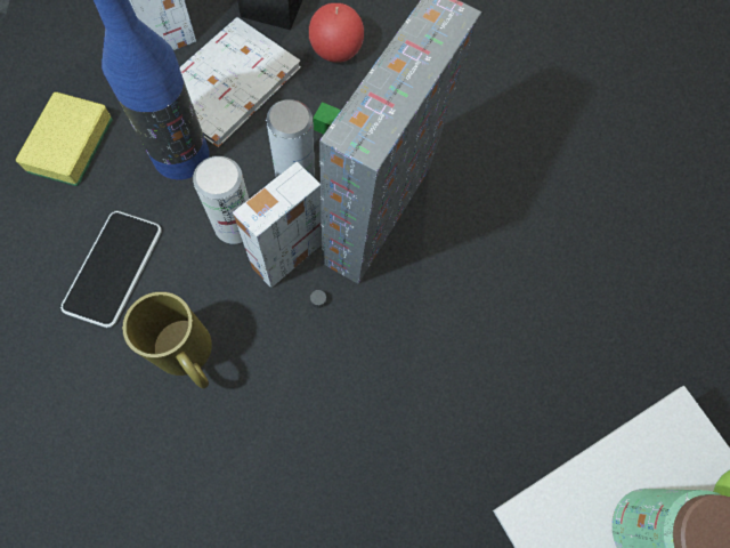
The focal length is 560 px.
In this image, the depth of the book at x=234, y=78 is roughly 805 millimeters.
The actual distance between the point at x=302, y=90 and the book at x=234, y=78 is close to 98 millimeters.
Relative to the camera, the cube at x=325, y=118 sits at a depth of 776 millimeters.
